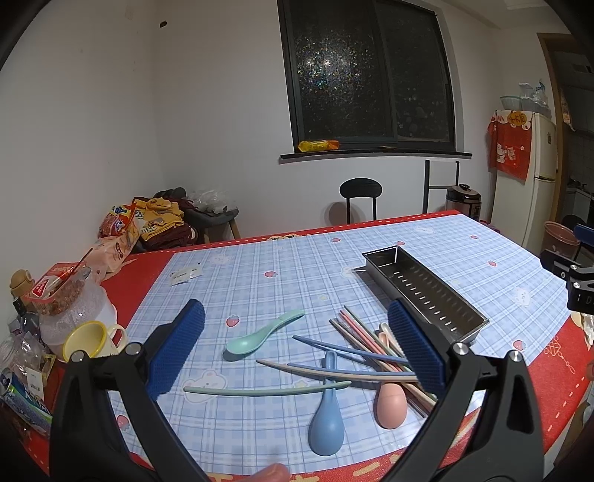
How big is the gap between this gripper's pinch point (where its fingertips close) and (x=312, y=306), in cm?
28.7

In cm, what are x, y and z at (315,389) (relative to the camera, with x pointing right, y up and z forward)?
(2.4, -19.2, 24.4)

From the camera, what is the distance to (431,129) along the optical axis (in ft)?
4.83

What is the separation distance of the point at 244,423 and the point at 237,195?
1288 mm

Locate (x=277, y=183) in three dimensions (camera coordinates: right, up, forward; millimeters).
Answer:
(-117, 331, 1368)

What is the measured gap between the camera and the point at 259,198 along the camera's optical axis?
4.538 ft

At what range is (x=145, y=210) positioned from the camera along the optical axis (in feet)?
2.96

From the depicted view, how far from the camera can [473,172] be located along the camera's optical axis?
1.49 m

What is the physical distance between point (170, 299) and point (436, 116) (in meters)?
2.07

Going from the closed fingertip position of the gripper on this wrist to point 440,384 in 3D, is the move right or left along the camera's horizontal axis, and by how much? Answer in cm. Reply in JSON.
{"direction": "right", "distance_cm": 4.8}

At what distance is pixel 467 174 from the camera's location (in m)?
1.49

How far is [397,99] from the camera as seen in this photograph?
1.35 m

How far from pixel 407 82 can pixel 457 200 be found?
96.6 cm

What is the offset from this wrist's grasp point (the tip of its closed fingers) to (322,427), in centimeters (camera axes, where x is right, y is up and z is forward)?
(2.7, -17.0, 5.2)

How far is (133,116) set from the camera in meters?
0.84

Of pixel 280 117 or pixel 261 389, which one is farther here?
pixel 280 117

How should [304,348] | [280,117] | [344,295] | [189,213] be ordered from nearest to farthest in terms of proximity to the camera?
[304,348]
[344,295]
[189,213]
[280,117]

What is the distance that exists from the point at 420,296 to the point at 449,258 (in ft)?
0.60

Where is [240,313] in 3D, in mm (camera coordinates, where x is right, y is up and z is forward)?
(-106, -141, 399)

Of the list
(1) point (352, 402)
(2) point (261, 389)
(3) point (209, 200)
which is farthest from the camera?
(3) point (209, 200)

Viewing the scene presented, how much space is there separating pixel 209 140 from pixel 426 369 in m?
1.43

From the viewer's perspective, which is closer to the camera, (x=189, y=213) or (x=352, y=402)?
(x=352, y=402)

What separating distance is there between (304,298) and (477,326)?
0.31 m

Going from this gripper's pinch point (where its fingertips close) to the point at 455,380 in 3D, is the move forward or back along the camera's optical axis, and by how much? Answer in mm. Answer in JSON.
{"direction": "back", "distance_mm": 84}

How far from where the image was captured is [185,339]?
0.09m

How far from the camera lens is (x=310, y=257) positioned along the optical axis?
57.0cm

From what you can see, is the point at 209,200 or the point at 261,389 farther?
the point at 209,200
